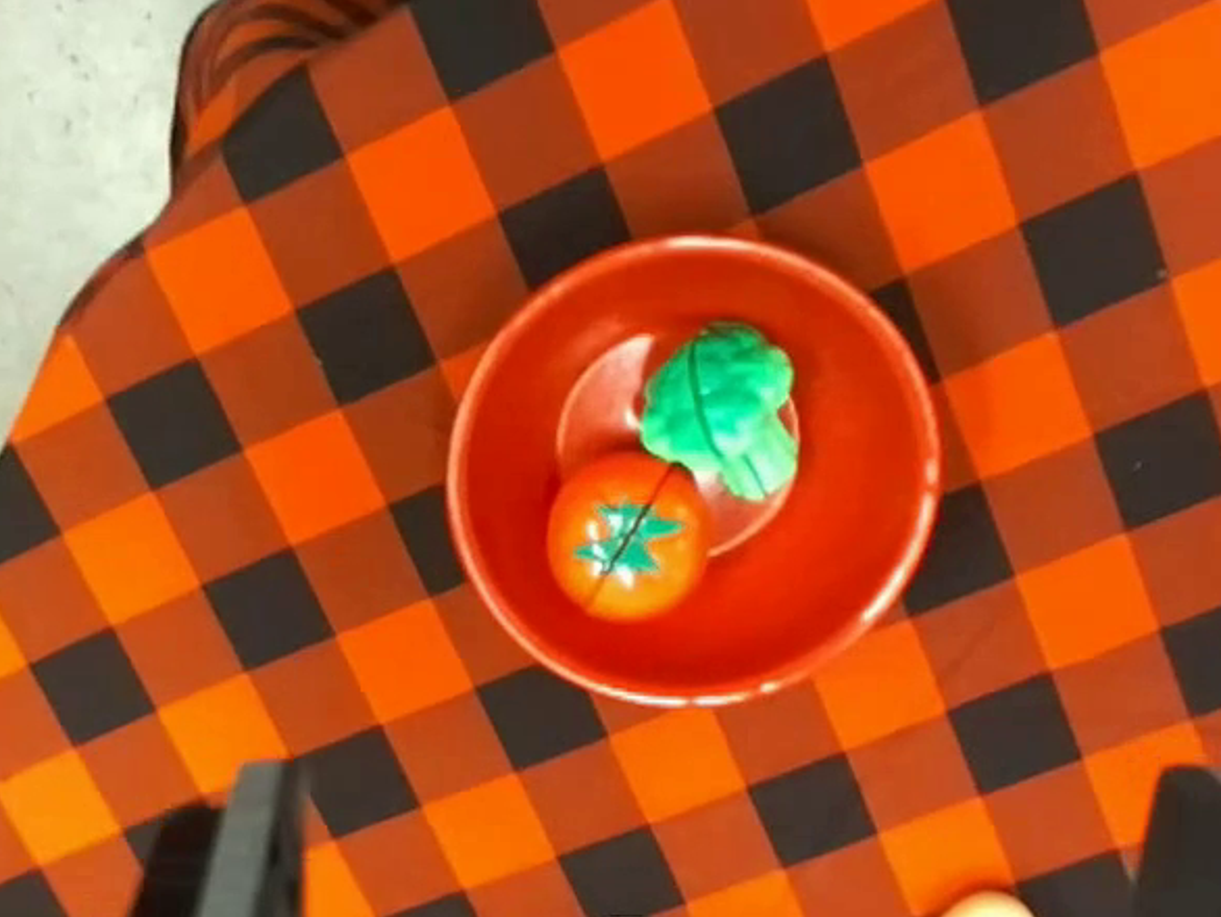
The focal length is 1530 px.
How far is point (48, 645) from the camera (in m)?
0.64
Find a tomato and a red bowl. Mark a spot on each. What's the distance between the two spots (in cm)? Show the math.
Tomato: at (626, 519), depth ≈ 56.1 cm
Red bowl: at (792, 597), depth ≈ 56.1 cm
Gap across the image ≈ 6.7 cm
Depth gap = 56.1 − 56.1 = 0.0 cm
Distance = √(gap across the image² + depth gap²) = √(6.7² + 0.0²) = 6.7 cm
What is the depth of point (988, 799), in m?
0.61
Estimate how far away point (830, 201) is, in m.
0.55
